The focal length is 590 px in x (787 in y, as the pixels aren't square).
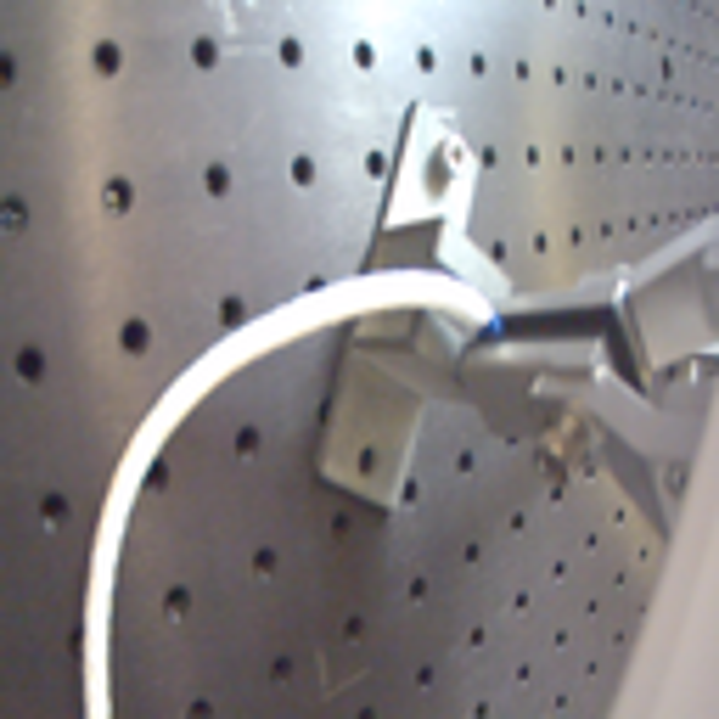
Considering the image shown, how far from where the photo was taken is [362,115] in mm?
163

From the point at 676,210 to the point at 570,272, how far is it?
0.114 metres

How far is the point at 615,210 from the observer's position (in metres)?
0.246

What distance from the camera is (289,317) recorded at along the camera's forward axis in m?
0.121

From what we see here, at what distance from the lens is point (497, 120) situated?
197 mm

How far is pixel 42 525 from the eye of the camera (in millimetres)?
115

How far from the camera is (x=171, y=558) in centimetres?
13.4

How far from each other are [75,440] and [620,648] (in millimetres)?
259

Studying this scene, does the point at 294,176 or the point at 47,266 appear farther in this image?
the point at 294,176

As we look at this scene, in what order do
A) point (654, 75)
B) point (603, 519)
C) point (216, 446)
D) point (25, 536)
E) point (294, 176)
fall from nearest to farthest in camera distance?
1. point (25, 536)
2. point (216, 446)
3. point (294, 176)
4. point (603, 519)
5. point (654, 75)

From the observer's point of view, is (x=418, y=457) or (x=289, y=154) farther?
(x=418, y=457)

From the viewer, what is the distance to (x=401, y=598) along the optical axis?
177mm

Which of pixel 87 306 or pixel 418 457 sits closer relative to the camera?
pixel 87 306

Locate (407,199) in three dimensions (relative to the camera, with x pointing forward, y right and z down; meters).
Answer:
(0.169, 0.012, -0.036)

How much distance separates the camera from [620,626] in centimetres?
26.4

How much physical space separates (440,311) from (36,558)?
10.4 cm

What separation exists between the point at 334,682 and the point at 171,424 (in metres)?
0.081

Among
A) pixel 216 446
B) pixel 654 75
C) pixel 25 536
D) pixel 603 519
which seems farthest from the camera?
pixel 654 75

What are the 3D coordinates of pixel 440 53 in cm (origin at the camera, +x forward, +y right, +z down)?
(18.1, 2.5, -7.6)

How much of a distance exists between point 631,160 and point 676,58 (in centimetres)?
8.7

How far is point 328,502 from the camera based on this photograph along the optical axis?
0.525 ft

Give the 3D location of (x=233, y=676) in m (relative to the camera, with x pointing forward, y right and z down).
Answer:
(0.143, -0.034, 0.061)

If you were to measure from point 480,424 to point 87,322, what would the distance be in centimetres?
12.6
